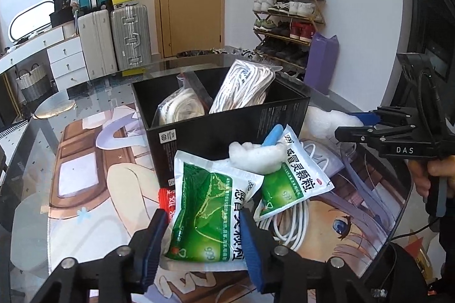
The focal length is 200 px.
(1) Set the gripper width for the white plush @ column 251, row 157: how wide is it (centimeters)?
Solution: About 2.3 cm.
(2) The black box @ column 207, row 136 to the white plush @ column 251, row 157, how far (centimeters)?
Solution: Straight line: 4.1 cm.
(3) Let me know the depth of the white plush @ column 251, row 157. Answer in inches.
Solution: The depth is 5.8 in.
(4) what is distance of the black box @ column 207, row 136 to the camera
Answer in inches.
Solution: About 6.4 in.
